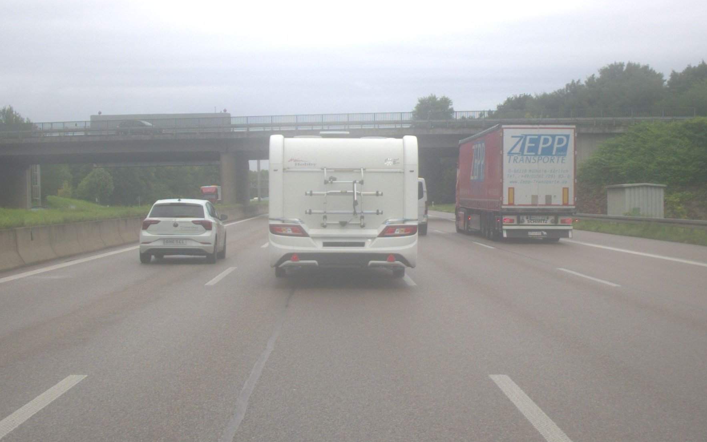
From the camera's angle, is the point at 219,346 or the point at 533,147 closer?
the point at 219,346

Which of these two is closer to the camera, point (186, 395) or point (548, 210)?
point (186, 395)

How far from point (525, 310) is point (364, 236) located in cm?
333

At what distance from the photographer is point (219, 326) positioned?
635 inches

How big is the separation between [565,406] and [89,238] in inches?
1052

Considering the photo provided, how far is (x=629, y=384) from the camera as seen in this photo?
37.5 feet

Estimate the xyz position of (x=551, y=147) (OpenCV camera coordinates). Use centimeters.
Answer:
(645, -239, 4482)

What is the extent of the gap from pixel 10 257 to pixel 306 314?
1098 centimetres

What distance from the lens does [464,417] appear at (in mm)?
9493

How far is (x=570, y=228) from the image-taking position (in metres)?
45.0

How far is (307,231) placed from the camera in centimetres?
2102

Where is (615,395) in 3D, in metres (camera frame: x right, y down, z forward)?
(2.01, 1.33, 10.56)

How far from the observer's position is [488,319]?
57.0 feet

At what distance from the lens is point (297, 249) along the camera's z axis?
2105 cm

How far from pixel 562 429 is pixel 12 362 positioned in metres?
5.60

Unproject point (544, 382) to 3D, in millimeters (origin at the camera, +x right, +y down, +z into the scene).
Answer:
(1584, 1330, 11432)

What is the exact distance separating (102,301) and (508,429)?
1136 cm

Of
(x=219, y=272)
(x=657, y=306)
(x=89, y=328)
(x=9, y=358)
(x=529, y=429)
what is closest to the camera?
(x=529, y=429)

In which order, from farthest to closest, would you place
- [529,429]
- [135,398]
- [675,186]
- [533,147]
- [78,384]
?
[675,186] → [533,147] → [78,384] → [135,398] → [529,429]

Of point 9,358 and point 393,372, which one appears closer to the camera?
point 393,372

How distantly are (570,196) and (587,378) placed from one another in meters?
33.6

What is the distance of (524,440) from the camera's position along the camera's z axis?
28.1ft

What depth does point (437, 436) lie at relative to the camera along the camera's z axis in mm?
8709
